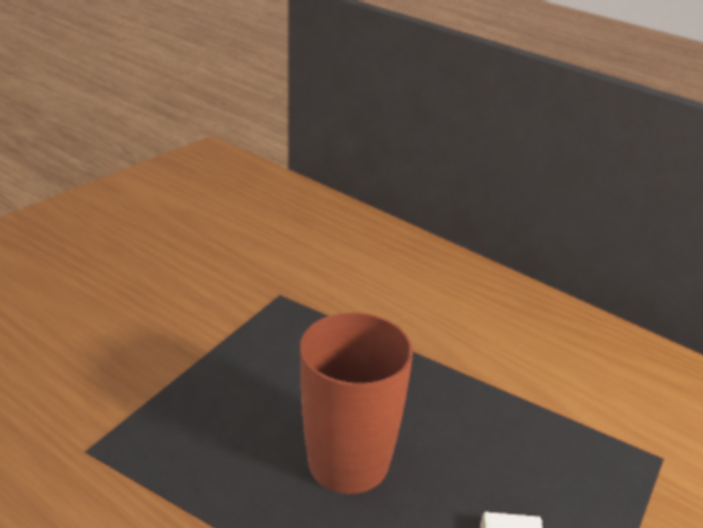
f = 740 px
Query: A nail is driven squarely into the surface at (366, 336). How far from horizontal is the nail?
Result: Around 1 degree
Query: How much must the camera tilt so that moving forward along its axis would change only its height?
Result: Around 56 degrees
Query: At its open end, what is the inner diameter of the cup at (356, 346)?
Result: Around 75 mm
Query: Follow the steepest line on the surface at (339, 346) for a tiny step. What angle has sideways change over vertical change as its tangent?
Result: Around 2 degrees
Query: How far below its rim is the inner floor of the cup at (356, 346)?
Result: Around 119 mm
